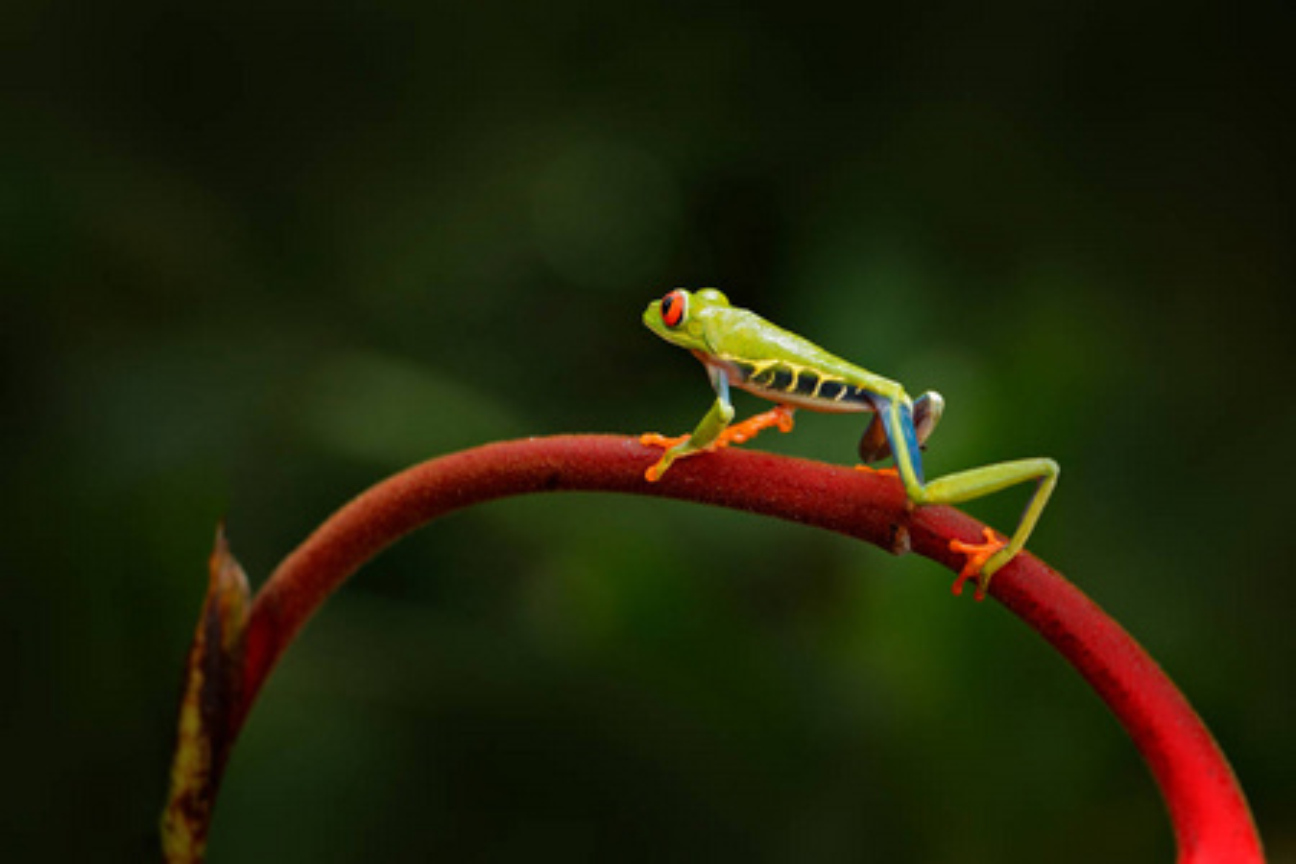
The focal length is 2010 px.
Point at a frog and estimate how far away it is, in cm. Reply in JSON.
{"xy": [830, 393], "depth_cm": 32.9}
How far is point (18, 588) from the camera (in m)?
0.454
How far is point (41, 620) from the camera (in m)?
0.454
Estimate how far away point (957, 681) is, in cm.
47.9
